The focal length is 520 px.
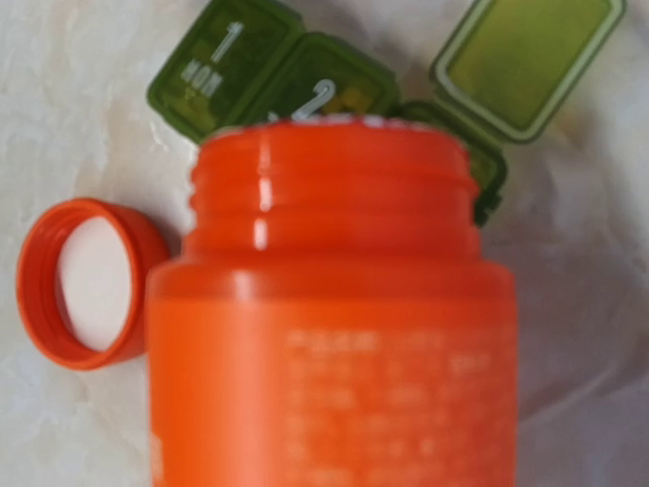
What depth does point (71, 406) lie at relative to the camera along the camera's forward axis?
0.162 metres

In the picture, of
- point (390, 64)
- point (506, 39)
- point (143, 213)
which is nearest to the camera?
point (506, 39)

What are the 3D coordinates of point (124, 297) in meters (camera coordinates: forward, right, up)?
(0.152, -0.060, -0.016)

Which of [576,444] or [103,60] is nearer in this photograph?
[576,444]

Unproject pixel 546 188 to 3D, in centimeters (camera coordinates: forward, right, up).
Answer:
(12.1, 5.6, 1.4)

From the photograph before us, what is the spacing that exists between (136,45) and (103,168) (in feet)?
0.142

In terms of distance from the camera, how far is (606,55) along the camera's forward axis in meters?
0.118

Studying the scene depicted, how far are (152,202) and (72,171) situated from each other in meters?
0.037

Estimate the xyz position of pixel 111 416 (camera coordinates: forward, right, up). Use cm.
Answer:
(15.7, -6.8, -5.6)

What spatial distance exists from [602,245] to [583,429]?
4.6 cm

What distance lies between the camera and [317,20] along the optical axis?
0.469ft

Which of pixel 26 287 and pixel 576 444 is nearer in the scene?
pixel 576 444

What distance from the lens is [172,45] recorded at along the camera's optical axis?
15.8 centimetres

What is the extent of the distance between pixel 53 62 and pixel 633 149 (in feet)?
0.630

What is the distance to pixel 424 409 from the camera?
51mm

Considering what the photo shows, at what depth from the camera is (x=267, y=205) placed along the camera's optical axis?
0.191 feet

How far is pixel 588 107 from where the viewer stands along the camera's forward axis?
0.119 m

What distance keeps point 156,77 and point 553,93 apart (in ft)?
0.321

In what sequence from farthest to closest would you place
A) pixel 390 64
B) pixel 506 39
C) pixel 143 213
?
pixel 143 213 → pixel 390 64 → pixel 506 39

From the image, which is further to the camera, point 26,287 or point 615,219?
point 26,287

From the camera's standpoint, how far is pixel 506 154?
0.410ft

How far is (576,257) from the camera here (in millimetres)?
118

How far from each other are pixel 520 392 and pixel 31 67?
7.87 inches
